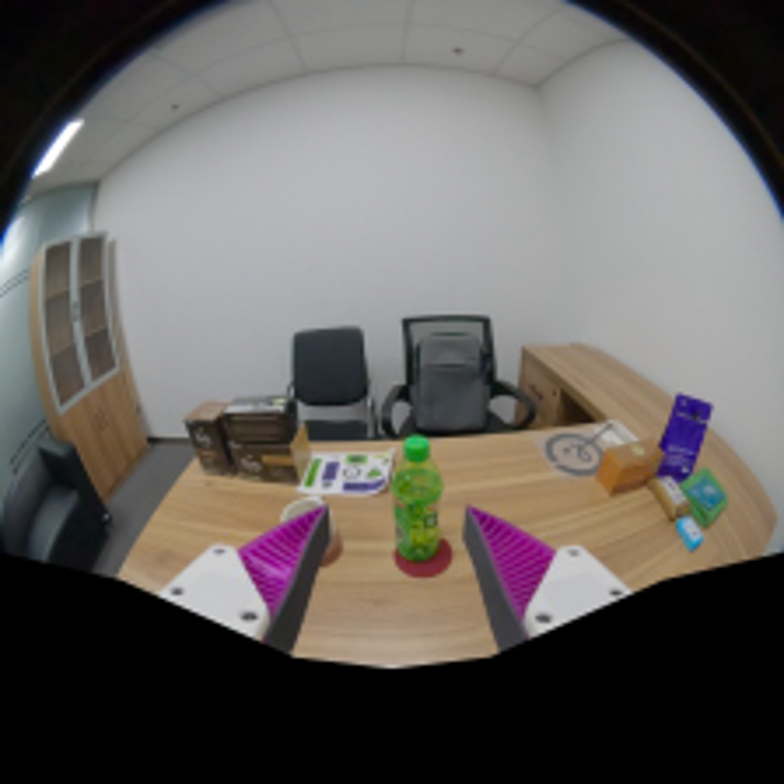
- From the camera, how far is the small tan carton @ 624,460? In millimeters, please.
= 443
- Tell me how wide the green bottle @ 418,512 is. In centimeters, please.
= 5.6
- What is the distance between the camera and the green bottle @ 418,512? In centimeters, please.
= 36.0
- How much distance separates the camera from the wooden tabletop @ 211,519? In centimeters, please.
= 47.1
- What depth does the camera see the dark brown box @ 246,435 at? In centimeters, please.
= 54.1
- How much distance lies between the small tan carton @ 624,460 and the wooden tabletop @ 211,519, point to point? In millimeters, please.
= 796
